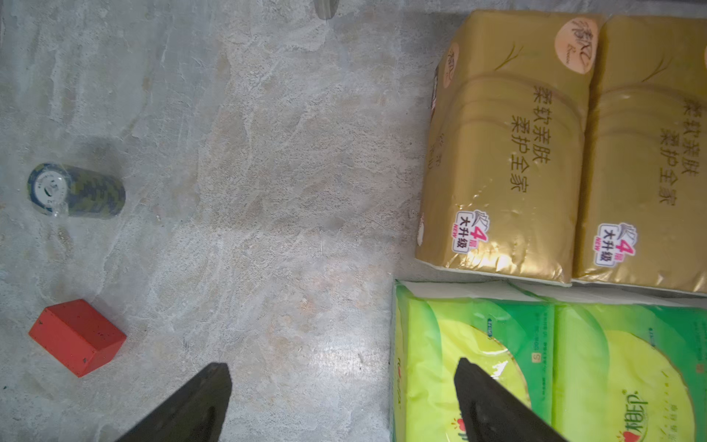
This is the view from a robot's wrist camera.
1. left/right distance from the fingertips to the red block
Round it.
Left 0.22 metres.
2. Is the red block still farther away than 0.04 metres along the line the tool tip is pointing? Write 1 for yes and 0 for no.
1
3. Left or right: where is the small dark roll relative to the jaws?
Left.
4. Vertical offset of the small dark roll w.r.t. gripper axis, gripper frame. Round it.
Up 0.03 metres.
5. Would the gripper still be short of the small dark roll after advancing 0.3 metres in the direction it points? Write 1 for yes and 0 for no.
0
